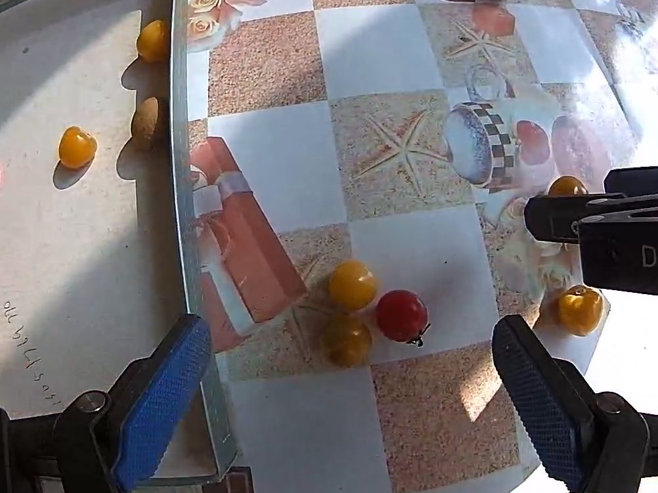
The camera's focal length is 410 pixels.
[request] Would it be a mistake to describe the red tomato seen at 403,321 as being to the right of the glossy yellow tomato seen at 582,303 in this photo?
[reply] Yes
[request] Which direction, left or right as seen in the image, should the red tomato seen at 403,321 be nudged to get it farther from the glossy yellow tomato seen at 582,303?
[reply] Left
[request] Which way, left or right, is the correct direction to pan the camera to centre the tray seen at 89,258?
[reply] Left
